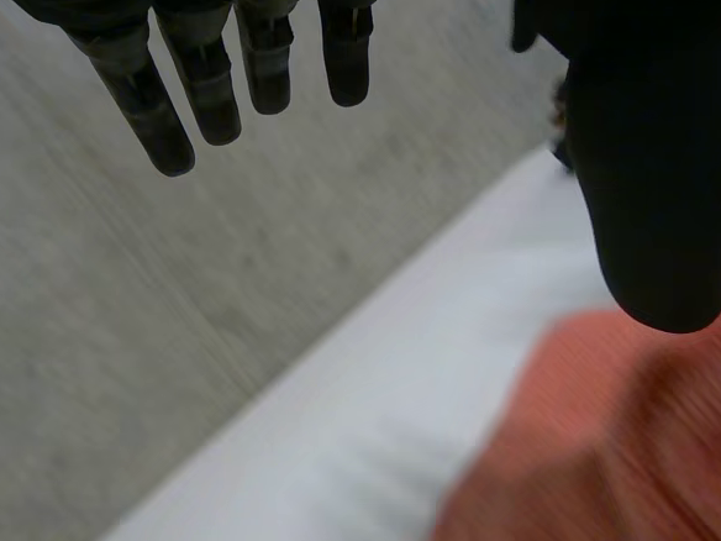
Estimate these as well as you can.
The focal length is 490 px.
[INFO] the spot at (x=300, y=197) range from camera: 0.682 metres
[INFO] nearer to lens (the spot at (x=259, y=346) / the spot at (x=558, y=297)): the spot at (x=558, y=297)
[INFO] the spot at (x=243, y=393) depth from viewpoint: 0.625 metres
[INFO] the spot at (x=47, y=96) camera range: 0.549 metres
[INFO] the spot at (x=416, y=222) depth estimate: 0.768 metres
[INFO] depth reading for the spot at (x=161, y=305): 0.588 metres
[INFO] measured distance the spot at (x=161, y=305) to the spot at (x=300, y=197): 0.235 metres
